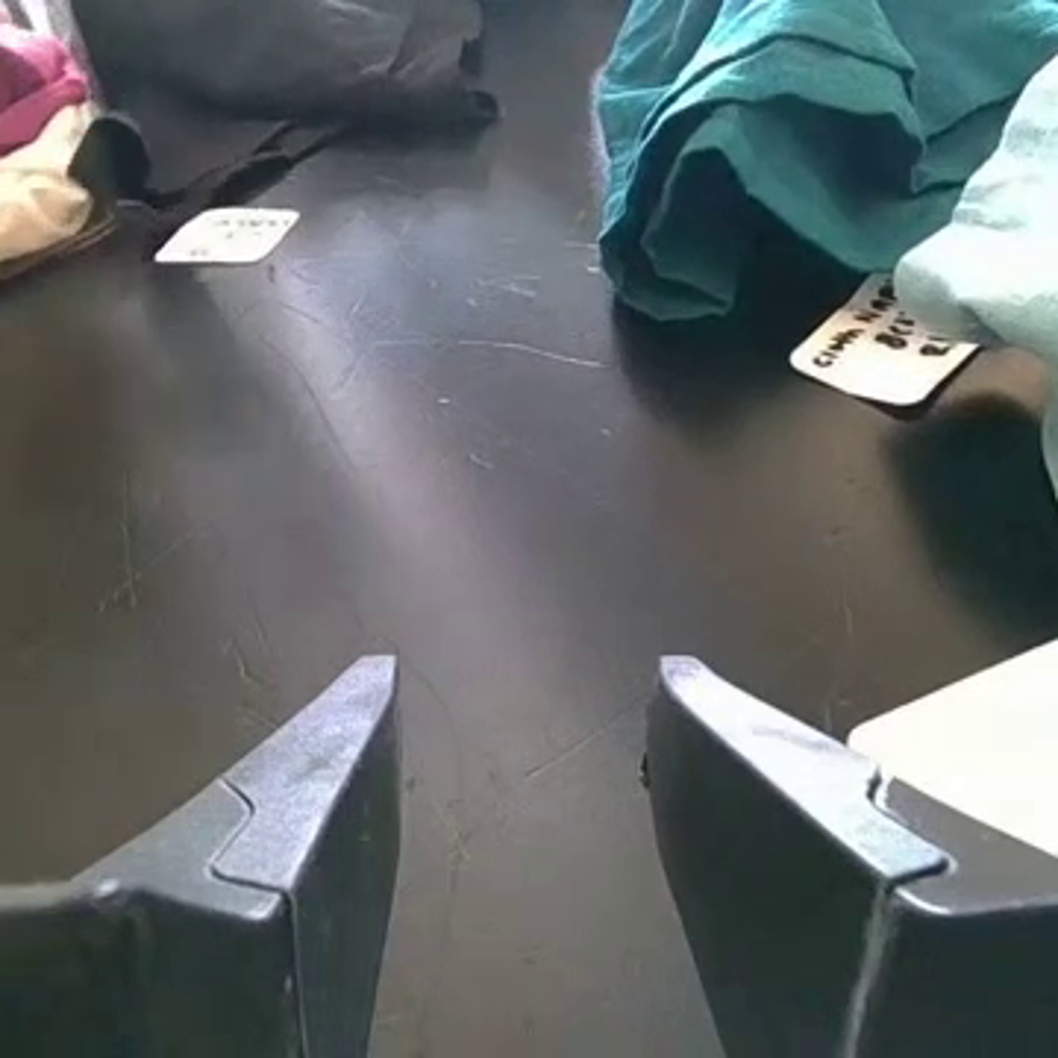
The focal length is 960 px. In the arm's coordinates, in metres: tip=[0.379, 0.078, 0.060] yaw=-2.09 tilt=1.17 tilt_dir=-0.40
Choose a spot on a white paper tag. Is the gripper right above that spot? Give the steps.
White paper tag: at (871, 354)
Where the gripper would land: (609, 938)
Offset right in the picture ≈ 0.081 m
Offset up in the picture ≈ 0.136 m
Picture right, in the arm's axes = (cos(yaw), sin(yaw)) = (cos(-2.09), sin(-2.09)) = (-0.496, -0.868)
Picture up, in the arm's axes = (-sin(yaw), cos(yaw)) = (0.868, -0.496)
Move = offset right × picture right + offset up × picture up = 0.081 × (-0.496, -0.868) + 0.136 × (0.868, -0.496) = (0.078, -0.138) m
Target = tip + move = (0.379, 0.078) + (0.078, -0.138) = (0.457, -0.060) m
Length of the move = √(0.078² + (-0.138)²) = 0.159 m
Lined up (within 0.02 m)? 0.159 ≥ 0.02, so no
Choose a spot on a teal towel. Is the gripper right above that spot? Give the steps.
Teal towel: at (797, 113)
Where the gripper would land: (609, 938)
Offset right in the picture ≈ 0.074 m
Offset up in the picture ≈ 0.177 m
Picture right, in the arm's axes = (cos(yaw), sin(yaw)) = (cos(-2.09), sin(-2.09)) = (-0.496, -0.868)
Picture up, in the arm's axes = (-sin(yaw), cos(yaw)) = (0.868, -0.496)
Move = offset right × picture right + offset up × picture up = 0.074 × (-0.496, -0.868) + 0.177 × (0.868, -0.496) = (0.117, -0.152) m
Target = tip + move = (0.379, 0.078) + (0.117, -0.152) = (0.496, -0.074) m
Length of the move = √(0.117² + (-0.152)²) = 0.192 m
Lined up (within 0.02 m)? 0.192 ≥ 0.02, so no
